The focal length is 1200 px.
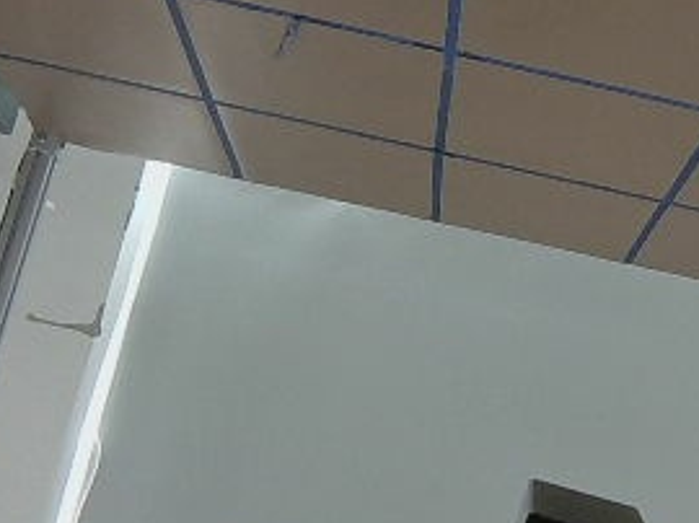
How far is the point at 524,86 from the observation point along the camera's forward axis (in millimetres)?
1027

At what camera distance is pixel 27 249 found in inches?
57.38

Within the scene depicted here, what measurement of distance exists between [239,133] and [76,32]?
0.715 ft

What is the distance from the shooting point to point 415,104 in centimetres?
112.6

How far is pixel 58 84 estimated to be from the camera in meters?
1.296

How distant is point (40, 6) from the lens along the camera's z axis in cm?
111.1

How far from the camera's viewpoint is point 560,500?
317mm

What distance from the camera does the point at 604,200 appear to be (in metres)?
1.237

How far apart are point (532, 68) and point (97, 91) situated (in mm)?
507

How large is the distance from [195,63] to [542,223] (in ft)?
1.426

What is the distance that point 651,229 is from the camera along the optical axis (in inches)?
50.19

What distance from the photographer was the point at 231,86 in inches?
46.65

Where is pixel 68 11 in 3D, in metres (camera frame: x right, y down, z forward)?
(-0.244, -0.219, 1.109)

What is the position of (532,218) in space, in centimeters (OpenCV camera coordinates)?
(20.5, -4.9, 134.7)

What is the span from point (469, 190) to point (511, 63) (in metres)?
0.329

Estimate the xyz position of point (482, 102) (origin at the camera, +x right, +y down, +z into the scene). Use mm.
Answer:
(120, -143, 1079)
